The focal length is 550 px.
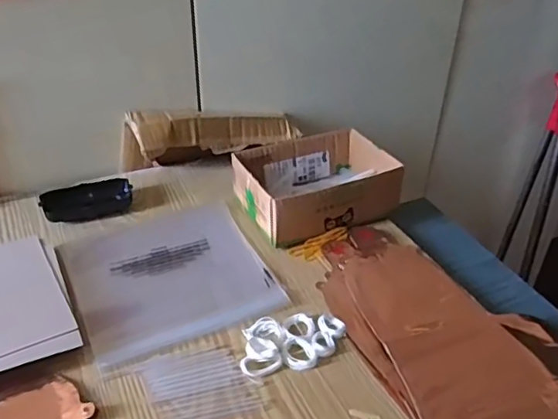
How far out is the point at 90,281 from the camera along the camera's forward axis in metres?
0.609

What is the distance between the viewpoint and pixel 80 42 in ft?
2.326

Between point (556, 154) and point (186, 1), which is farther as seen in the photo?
point (556, 154)

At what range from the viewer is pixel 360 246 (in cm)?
65.8

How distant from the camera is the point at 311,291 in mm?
607

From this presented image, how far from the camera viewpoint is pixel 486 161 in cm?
130.9

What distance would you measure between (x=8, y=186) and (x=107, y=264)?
219mm

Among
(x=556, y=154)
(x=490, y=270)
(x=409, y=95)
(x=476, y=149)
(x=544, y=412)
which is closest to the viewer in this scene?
(x=544, y=412)

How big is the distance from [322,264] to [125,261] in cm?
22.8

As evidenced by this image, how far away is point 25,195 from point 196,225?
0.251m

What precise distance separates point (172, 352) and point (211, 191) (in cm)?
27.5

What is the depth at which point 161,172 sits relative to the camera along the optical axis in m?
0.795

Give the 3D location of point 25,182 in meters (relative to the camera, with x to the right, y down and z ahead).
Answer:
(-0.344, -0.037, 0.752)

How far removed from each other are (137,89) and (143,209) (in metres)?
0.173

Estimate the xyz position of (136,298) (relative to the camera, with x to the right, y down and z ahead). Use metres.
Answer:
(-0.153, 0.095, 0.594)

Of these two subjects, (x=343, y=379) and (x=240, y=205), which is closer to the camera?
(x=343, y=379)

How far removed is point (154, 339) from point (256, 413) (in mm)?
132

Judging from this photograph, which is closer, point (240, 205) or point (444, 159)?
point (240, 205)

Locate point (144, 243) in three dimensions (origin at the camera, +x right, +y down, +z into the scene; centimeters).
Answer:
(-16.3, 4.1, 67.3)

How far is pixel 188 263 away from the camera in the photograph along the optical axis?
0.643 meters

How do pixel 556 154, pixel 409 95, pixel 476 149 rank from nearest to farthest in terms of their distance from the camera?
pixel 409 95 < pixel 556 154 < pixel 476 149

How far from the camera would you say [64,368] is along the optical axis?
1.680ft

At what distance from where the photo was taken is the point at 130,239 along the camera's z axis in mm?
678
